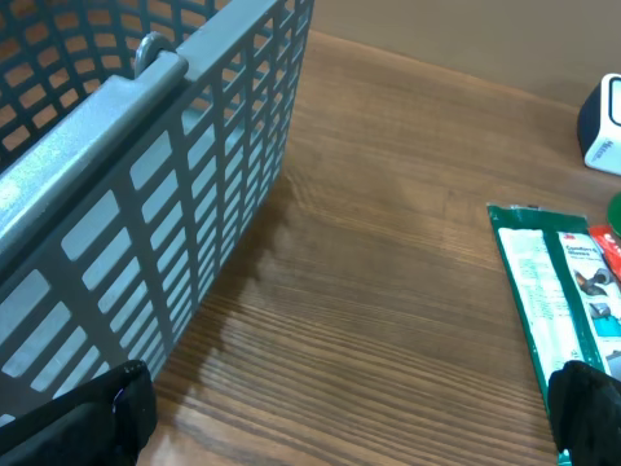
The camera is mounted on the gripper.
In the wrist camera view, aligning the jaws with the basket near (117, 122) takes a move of 7.5 centimetres to the left and 4.6 centimetres up.
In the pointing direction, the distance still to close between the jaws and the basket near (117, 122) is 6.3 centimetres.
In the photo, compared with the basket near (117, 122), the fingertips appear lower.
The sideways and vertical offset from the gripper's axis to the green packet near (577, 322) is 22.5 centimetres to the right and 19.8 centimetres down.
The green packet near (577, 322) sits 40.6 centimetres from the gripper's fingertips.
